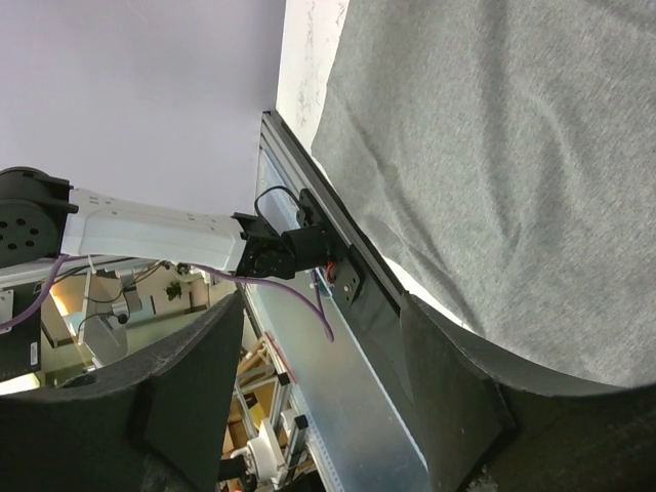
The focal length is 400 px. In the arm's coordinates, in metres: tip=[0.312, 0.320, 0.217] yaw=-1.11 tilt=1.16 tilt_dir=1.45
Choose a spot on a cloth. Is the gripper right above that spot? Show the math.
Cloth: at (486, 138)
Where the gripper would land: (622, 228)
Error right in the picture ≈ -0.109 m
Error up in the picture ≈ 0.045 m
Picture right, in the arm's axes = (cos(yaw), sin(yaw)) = (cos(-1.11), sin(-1.11)) = (0.445, -0.896)
Picture up, in the arm's axes = (-sin(yaw), cos(yaw)) = (0.896, 0.445)
Move = error right × picture right + error up × picture up = -0.109 × (0.445, -0.896) + 0.045 × (0.896, 0.445) = (-0.008, 0.118) m
Target = tip + move = (0.312, 0.320) + (-0.008, 0.118) = (0.304, 0.438) m
Distance to move = √((-0.008)² + 0.118²) = 0.118 m
Lined up (within 0.02 m)? 0.118 ≥ 0.02, so no
